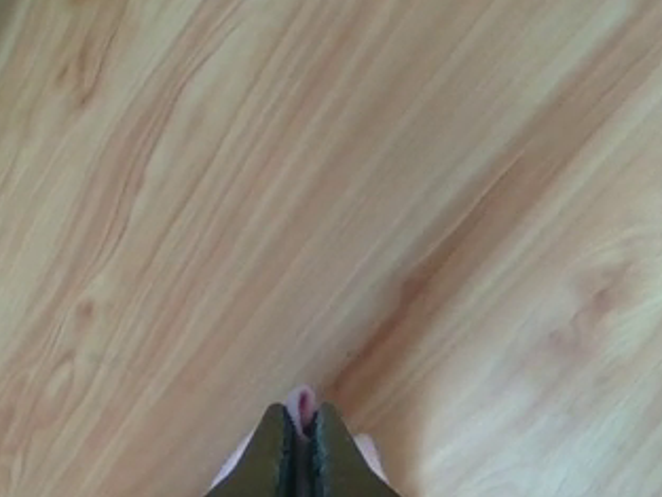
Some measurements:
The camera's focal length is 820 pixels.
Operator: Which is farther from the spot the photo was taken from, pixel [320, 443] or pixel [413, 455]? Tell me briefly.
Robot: Pixel [413, 455] is the farther one.
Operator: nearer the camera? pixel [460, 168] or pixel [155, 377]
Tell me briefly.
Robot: Pretty sure it's pixel [460, 168].
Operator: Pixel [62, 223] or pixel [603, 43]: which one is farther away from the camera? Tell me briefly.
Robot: Pixel [62, 223] sits farther back.
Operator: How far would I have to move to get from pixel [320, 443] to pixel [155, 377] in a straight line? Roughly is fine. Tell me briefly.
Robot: 267 mm
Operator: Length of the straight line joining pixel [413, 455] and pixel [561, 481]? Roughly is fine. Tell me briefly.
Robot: About 59 mm.
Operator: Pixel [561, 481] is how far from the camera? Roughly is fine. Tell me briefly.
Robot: Maybe 312 mm.
